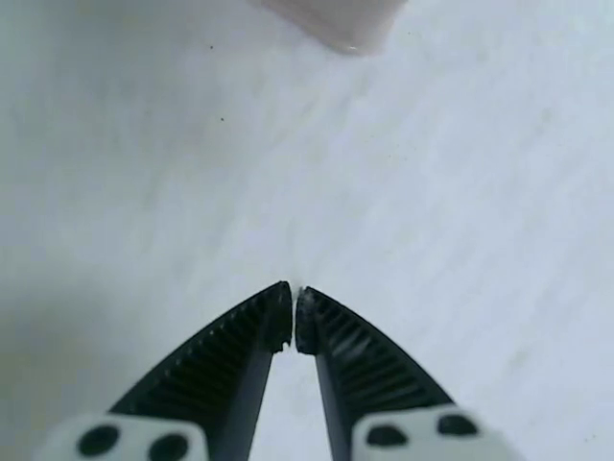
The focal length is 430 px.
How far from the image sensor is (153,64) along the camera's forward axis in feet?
0.605

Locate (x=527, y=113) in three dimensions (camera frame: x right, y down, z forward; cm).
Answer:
(10.9, -6.1, 22.8)

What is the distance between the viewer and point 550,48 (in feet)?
0.754

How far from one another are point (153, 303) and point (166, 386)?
0.109m

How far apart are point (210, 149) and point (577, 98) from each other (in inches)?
7.71

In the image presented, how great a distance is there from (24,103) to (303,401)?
0.177 m

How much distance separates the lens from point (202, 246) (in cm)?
19.3

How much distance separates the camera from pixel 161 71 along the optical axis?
0.608ft

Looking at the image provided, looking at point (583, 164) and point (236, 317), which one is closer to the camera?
point (236, 317)

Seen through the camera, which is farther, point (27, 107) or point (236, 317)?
point (27, 107)

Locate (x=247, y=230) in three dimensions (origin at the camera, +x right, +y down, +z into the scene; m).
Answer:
(-0.032, 0.000, 0.197)

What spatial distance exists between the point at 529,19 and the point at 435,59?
59 mm

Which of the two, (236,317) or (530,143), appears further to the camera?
(530,143)

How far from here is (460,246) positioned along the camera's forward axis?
0.222 metres

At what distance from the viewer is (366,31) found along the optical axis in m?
0.205

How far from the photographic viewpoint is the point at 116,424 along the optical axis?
76 mm

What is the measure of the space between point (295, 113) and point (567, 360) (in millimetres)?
200

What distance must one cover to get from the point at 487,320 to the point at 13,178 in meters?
0.229

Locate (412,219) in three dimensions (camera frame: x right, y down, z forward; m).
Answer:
(0.047, -0.006, 0.215)

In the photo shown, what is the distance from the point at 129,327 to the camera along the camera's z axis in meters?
0.188

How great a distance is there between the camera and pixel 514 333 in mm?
233
